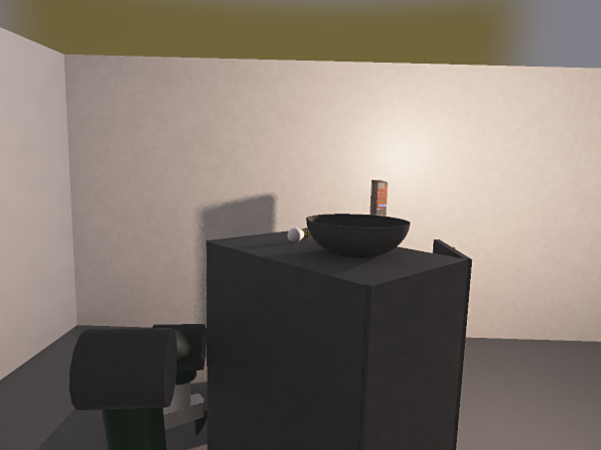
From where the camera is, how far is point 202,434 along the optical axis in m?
1.250

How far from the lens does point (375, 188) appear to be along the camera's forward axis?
2.846 meters

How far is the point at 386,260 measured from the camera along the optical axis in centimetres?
77.2

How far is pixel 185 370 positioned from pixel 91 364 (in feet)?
1.517

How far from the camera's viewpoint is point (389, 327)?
0.654 metres

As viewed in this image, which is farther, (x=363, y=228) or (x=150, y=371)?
(x=363, y=228)

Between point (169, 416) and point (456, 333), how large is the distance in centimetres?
65.3

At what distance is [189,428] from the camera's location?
4.185ft

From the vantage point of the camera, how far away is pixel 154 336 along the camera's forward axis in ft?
1.921

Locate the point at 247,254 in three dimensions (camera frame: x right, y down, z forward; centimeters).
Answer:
(-9.3, 5.3, 80.5)

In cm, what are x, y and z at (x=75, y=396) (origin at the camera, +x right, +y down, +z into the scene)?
(-27.2, 20.8, 55.2)

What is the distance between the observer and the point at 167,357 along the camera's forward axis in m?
0.581

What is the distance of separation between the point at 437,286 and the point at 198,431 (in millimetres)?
708

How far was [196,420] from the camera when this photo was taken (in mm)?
1079

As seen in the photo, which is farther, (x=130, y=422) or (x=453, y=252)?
(x=453, y=252)

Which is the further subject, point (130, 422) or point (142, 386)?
point (130, 422)

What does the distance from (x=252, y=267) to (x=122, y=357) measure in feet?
0.940
